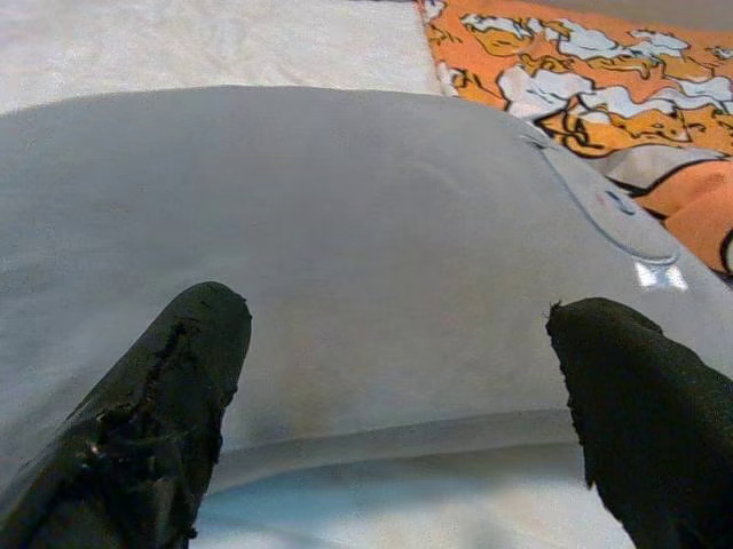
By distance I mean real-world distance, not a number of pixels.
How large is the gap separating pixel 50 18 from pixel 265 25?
30.5 centimetres

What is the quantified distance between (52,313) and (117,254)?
0.025 m

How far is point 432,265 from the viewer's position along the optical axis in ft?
0.539

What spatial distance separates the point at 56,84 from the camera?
1.723ft

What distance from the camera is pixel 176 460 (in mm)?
64

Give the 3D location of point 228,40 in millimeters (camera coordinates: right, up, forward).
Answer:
(-200, 342, 689)

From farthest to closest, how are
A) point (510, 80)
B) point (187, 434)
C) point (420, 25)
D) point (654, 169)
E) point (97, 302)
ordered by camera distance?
point (420, 25)
point (510, 80)
point (654, 169)
point (97, 302)
point (187, 434)

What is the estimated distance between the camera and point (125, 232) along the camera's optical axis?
0.498 feet

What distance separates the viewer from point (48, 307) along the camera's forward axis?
13.7cm

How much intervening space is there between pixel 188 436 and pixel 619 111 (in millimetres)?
702

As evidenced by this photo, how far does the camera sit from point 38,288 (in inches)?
5.45

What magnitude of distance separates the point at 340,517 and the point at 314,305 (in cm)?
12.6

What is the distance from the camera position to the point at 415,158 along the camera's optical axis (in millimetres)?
195

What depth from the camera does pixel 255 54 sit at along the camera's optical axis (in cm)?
66.3

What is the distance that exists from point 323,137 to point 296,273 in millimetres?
71

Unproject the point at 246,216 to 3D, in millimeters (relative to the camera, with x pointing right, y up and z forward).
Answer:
(-41, 19, 162)

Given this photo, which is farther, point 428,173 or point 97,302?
point 428,173

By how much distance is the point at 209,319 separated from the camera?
0.084 m

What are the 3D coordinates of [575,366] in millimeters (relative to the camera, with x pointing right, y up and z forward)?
(42, -19, 92)

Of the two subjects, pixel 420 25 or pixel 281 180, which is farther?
pixel 420 25

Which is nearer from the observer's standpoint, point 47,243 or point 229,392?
point 229,392

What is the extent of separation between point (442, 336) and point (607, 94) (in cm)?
66.5

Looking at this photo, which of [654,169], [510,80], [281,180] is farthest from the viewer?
[510,80]
